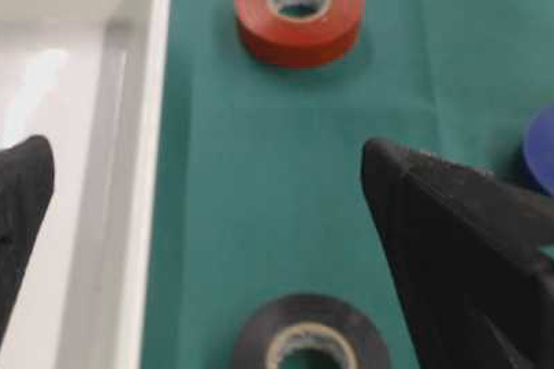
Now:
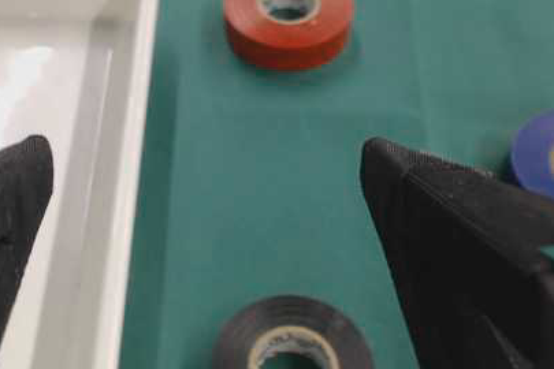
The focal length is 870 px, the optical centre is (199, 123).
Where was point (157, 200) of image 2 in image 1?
[174, 201]
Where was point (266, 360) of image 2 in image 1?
[284, 357]
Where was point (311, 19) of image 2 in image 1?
[321, 16]
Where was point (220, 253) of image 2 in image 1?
[237, 252]
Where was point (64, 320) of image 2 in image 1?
[86, 322]
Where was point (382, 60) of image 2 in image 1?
[393, 55]
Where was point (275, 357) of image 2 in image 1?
[294, 354]
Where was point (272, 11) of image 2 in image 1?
[283, 9]
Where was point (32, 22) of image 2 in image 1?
[46, 27]
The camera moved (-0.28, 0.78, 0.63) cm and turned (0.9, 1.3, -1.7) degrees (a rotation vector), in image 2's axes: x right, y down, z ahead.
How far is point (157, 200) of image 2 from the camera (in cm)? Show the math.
Match in image 1: (174, 201)
Lens distortion: small
Corrected for the turn = (174, 201) rotated by (-0.9, -1.3, 1.7) degrees = (152, 214)
Parallax in y = 214 - 200 = 14 px
Pixels from centre = 214 - 123 = 91 px
Depth = (focal length × move down - pixels from centre × move ahead) / parallax = (870 × 0.78 - 91 × 0.63) / 14 = (678.6 - 57.33) / 14 = 621.27 / 14 = 44.4 cm
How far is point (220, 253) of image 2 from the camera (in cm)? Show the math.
Match in image 1: (237, 252)
Lens distortion: small
Corrected for the turn = (237, 252) rotated by (-0.9, -1.3, 1.7) degrees = (213, 267)
Parallax in y = 267 - 253 = 14 px
Pixels from centre = 267 - 123 = 144 px
Depth = (focal length × move down - pixels from centre × move ahead) / parallax = (870 × 0.78 - 144 × 0.63) / 14 = (678.6 - 90.72) / 14 = 587.88 / 14 = 42.0 cm
